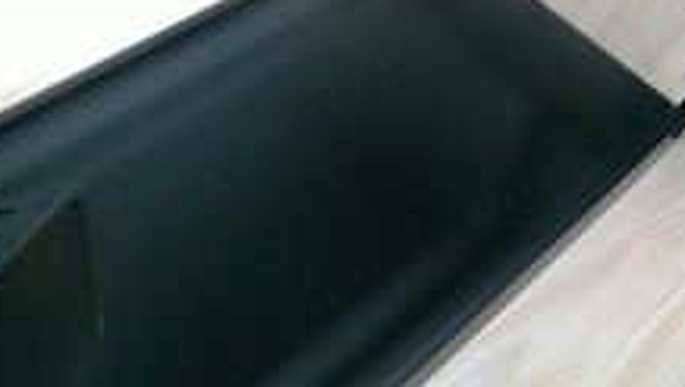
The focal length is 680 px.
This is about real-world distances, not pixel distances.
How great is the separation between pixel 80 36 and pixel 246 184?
0.437 ft

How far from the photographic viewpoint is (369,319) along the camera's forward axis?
1.001ft

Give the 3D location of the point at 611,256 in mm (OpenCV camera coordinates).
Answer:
(136, 31, 345)

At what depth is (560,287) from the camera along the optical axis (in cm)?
33.2

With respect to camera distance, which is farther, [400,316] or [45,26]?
[45,26]

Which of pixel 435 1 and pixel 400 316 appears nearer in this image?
pixel 400 316

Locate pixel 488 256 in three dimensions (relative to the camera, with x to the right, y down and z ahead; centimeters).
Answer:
(7.0, 3.0, 32.8)

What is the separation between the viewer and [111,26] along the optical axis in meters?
0.376

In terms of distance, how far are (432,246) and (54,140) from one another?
192mm

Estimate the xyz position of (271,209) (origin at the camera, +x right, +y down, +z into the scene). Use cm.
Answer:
(-3.4, 0.7, 32.7)

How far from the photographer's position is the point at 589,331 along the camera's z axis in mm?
322

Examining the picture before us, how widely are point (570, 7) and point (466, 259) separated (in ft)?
0.649

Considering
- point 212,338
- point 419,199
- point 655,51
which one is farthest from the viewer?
point 655,51

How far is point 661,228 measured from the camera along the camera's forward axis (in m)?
0.358

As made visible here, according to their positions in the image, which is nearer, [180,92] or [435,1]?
[180,92]

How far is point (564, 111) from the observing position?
383 mm

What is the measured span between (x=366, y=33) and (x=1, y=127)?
201 mm

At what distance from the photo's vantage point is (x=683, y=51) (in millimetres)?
414

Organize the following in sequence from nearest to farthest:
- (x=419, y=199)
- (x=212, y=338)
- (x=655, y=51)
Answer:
1. (x=212, y=338)
2. (x=419, y=199)
3. (x=655, y=51)

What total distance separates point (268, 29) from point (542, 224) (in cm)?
18.4

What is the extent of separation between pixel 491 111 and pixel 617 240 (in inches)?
3.72

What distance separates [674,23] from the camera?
1.391ft

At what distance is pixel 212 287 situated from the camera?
0.997 ft
